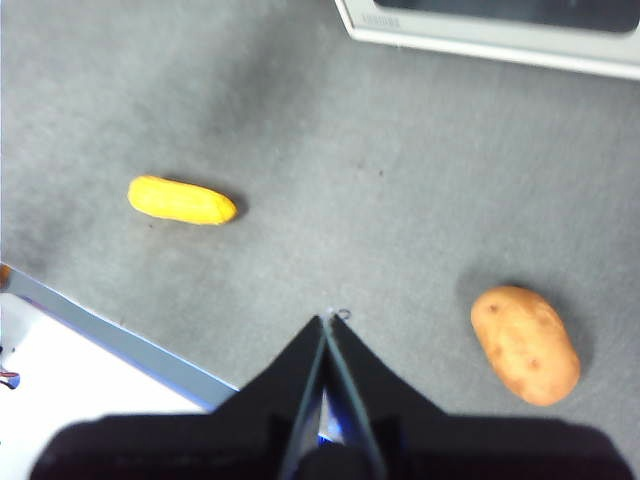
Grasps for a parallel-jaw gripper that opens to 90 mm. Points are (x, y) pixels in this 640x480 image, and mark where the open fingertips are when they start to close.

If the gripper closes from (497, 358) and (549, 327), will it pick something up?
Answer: No

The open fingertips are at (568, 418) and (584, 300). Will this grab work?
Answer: No

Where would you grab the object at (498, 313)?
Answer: [[473, 361], [574, 322]]

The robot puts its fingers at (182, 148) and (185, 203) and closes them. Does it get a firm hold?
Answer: No

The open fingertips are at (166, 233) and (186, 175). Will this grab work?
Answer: Yes

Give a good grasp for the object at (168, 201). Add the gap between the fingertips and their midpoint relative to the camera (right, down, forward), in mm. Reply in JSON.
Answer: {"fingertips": [[179, 232], [197, 181]], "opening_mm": 61, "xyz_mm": [-156, -36, 506]}

